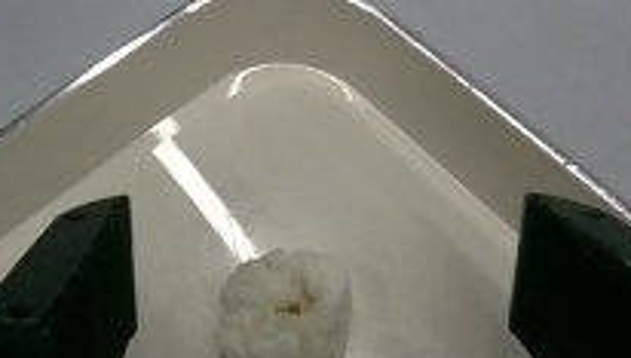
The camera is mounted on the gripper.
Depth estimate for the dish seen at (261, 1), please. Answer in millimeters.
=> Estimated at 136 mm.
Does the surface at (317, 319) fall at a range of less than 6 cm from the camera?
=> nope
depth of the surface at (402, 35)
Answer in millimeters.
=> The depth is 127 mm.
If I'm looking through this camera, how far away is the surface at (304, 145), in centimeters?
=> Roughly 13.7 cm from the viewpoint.
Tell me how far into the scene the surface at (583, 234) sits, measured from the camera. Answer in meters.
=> Roughly 0.082 m.
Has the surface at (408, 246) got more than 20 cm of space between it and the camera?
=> nope
